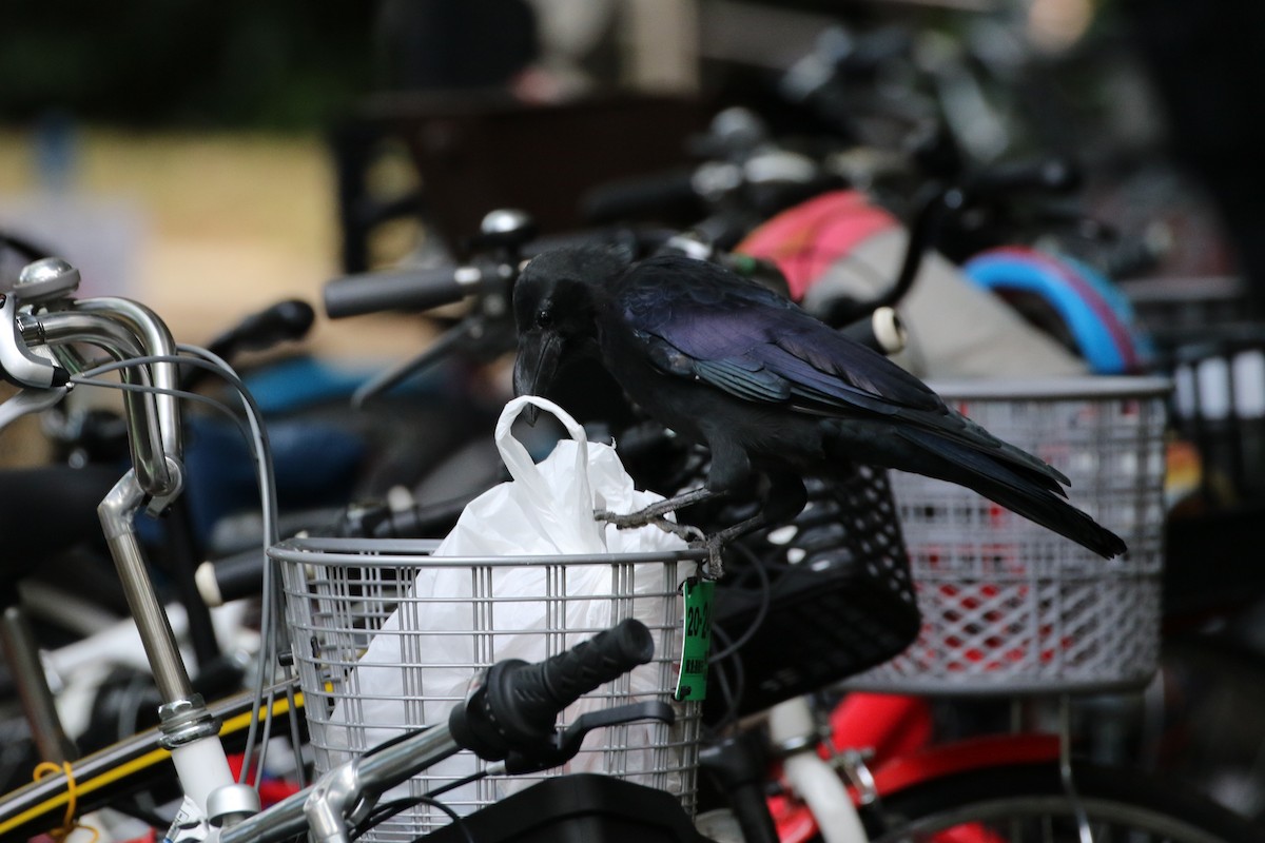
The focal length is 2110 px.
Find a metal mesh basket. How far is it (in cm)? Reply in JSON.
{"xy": [1031, 568], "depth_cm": 183.5}
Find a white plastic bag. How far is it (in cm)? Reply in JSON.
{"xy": [519, 532], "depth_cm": 141.0}
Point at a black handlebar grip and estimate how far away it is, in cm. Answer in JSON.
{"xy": [545, 689], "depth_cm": 125.1}
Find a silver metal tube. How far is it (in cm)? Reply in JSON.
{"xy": [141, 589], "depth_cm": 147.5}
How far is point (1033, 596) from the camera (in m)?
1.829
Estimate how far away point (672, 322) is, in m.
1.513
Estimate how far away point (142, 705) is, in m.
2.092
